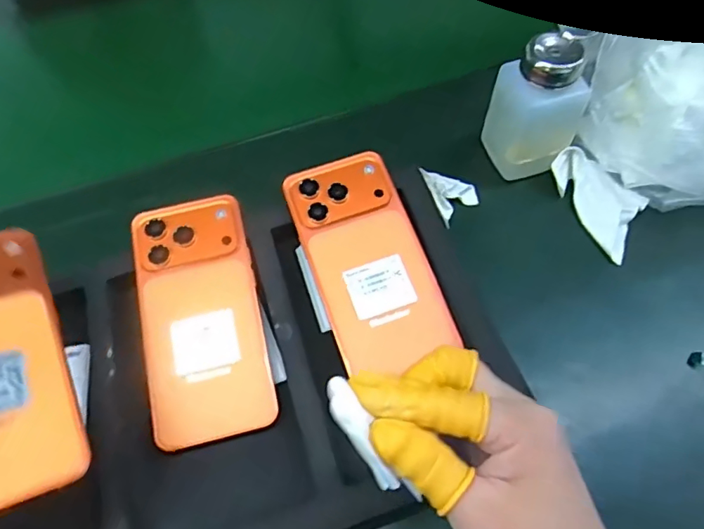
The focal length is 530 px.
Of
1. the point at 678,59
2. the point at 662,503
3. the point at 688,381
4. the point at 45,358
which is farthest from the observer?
the point at 678,59

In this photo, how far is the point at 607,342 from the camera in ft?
1.225

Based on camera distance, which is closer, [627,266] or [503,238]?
[627,266]

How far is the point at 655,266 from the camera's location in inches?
15.05

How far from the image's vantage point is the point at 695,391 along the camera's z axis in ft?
1.098

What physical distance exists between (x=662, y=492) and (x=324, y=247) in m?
0.255

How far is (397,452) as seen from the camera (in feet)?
0.644

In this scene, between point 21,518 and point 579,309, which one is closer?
point 21,518

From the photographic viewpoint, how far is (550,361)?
1.270 ft

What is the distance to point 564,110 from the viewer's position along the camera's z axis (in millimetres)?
366

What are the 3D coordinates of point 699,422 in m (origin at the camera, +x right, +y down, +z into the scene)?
(0.215, 0.098, 0.328)

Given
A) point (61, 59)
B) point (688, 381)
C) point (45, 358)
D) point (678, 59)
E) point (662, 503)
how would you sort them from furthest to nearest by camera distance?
point (61, 59) → point (678, 59) → point (688, 381) → point (662, 503) → point (45, 358)

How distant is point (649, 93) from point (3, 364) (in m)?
0.438

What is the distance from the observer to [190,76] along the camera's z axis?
828 millimetres

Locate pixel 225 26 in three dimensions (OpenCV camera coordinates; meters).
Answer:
(-0.191, -0.358, 0.798)

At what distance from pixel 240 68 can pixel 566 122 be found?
0.593m

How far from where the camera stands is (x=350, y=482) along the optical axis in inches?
11.55

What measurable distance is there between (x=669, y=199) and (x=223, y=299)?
32.6 cm

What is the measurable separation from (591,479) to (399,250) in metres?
0.189

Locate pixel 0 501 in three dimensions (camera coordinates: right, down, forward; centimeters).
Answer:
(-15.2, 10.2, 22.8)

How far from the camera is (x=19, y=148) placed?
2.508ft

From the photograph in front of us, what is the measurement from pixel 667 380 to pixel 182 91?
0.764 m

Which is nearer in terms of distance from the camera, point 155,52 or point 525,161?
point 525,161
